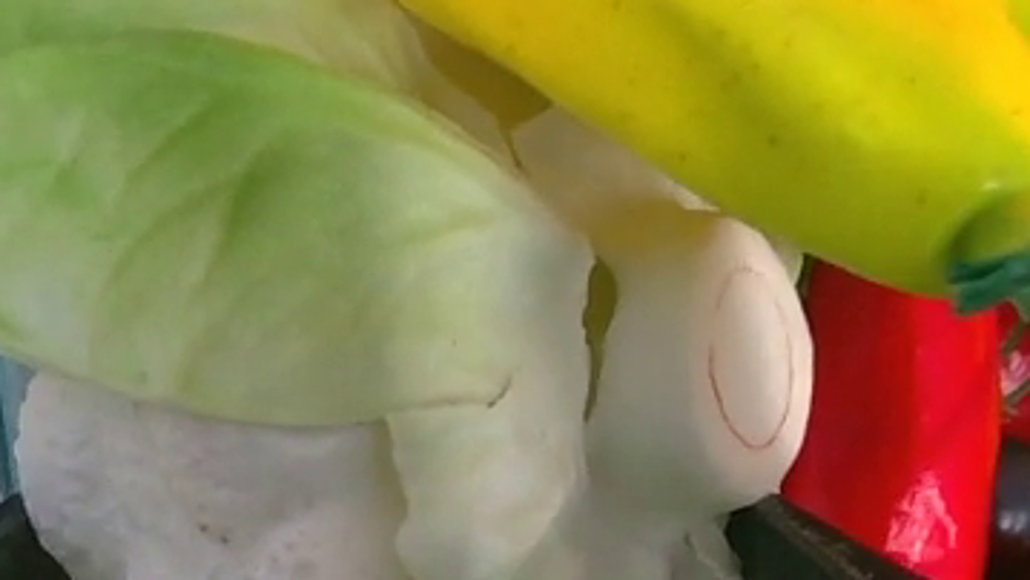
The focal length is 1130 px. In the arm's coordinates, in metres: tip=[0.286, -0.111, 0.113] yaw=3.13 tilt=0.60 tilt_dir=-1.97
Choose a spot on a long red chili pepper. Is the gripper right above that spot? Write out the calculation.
Long red chili pepper: at (902, 437)
Where the gripper would land: (405, 513)
Error right in the picture ≈ 0.068 m
Error up in the picture ≈ 0.009 m
Picture right, in the arm's axes = (cos(yaw), sin(yaw)) = (cos(3.13), sin(3.13)) = (-1.000, 0.012)
Picture up, in the arm's axes = (-sin(yaw), cos(yaw)) = (-0.012, -1.000)
Move = error right * picture right + error up * picture up = 0.068 * (-1.000, 0.012) + 0.009 * (-0.012, -1.000) = (-0.068, -0.008) m
Goal = tip + move = (0.286, -0.111) + (-0.068, -0.008) = (0.218, -0.119) m
Distance to move = sqrt((-0.068)^2 + (-0.008)^2) = 0.068 m
Lined up (within 0.02 m)? 0.068 >= 0.02, so no
